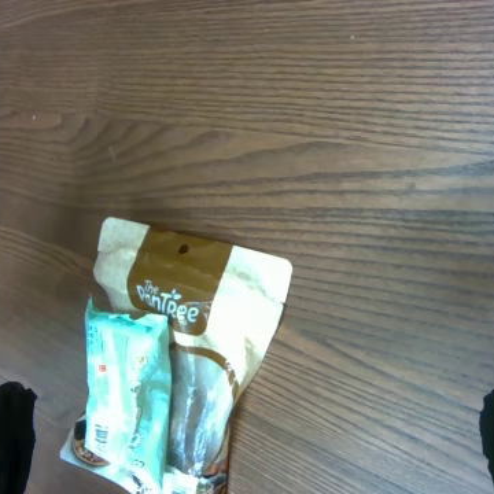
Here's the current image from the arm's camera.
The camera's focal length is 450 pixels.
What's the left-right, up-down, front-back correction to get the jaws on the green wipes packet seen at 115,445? Left by 0.112 meters, down by 0.193 meters, forward by 0.158 meters.
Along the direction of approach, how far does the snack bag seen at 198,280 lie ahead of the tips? 0.187 meters.
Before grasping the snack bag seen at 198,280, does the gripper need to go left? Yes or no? Yes.
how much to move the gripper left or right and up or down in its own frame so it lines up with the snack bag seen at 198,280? Left by 0.049 meters, down by 0.073 meters.
